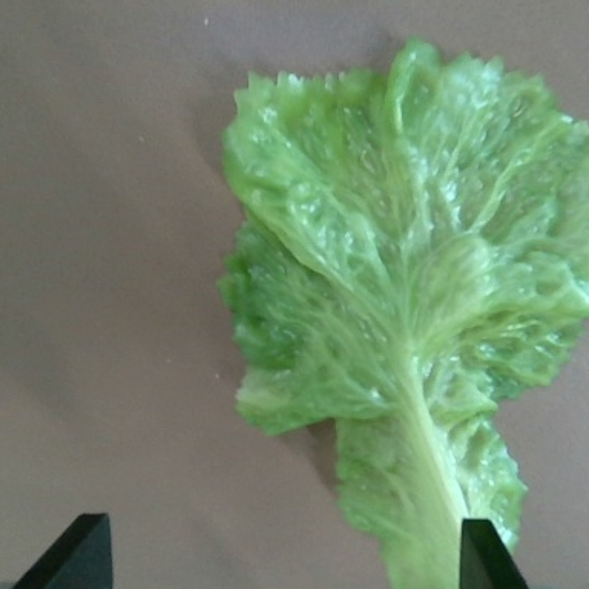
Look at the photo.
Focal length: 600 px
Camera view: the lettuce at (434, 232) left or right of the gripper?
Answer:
Right
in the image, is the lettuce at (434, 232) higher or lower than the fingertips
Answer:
Higher
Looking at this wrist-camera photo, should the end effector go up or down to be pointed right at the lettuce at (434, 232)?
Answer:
Up
